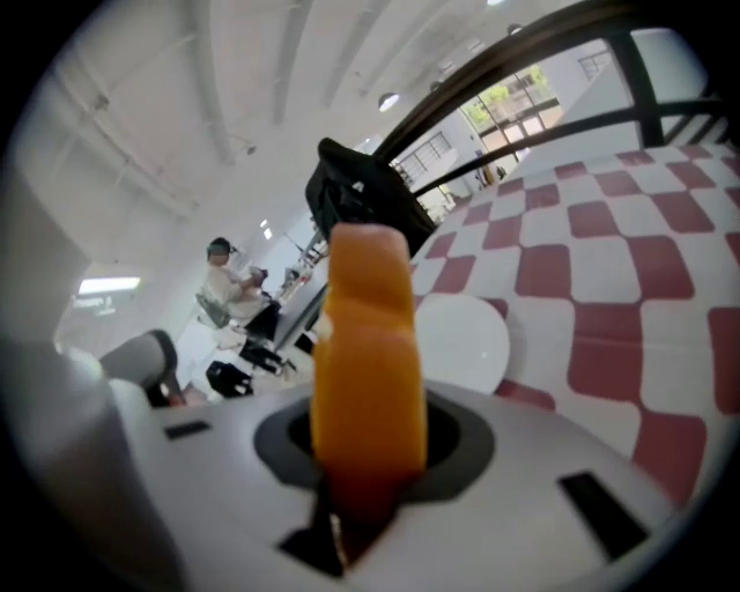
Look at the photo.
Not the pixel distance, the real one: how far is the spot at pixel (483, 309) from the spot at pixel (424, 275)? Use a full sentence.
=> The segment joining the spot at pixel (483, 309) and the spot at pixel (424, 275) has a length of 15.7 cm.
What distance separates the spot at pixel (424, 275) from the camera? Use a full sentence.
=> The spot at pixel (424, 275) has a depth from the camera of 31.8 cm.
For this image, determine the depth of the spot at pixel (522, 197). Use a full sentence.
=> The z-distance from the camera to the spot at pixel (522, 197) is 24.1 cm.
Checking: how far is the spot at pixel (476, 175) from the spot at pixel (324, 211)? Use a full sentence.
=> The actual distance between the spot at pixel (476, 175) and the spot at pixel (324, 211) is close to 697.8 cm.
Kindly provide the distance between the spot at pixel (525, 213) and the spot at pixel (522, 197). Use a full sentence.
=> distance from the spot at pixel (525, 213) to the spot at pixel (522, 197) is roughly 6.1 cm
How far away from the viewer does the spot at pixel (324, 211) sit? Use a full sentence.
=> Seen from the camera, the spot at pixel (324, 211) lies at a depth of 64.3 cm.
